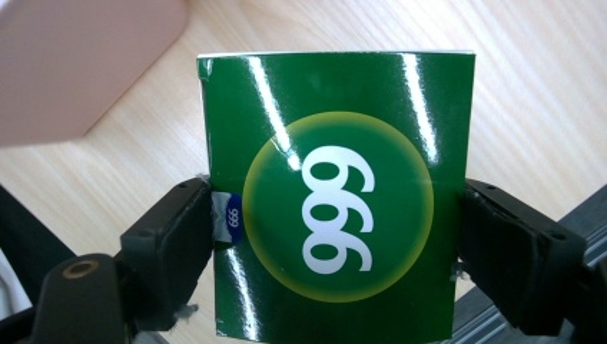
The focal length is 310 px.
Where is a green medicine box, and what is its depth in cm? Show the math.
Location: (338, 126)
Edge pixels: (218, 197), (458, 197)
Size in the image = 458 - 218 = 240 px
Physical size ≈ 6.9 cm
Distance from the camera = focal length × physical size / size in the image = 310 × 6.9 / 240 = 8.9 cm
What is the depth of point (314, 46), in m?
0.236
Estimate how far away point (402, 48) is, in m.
0.237
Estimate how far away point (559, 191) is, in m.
0.254
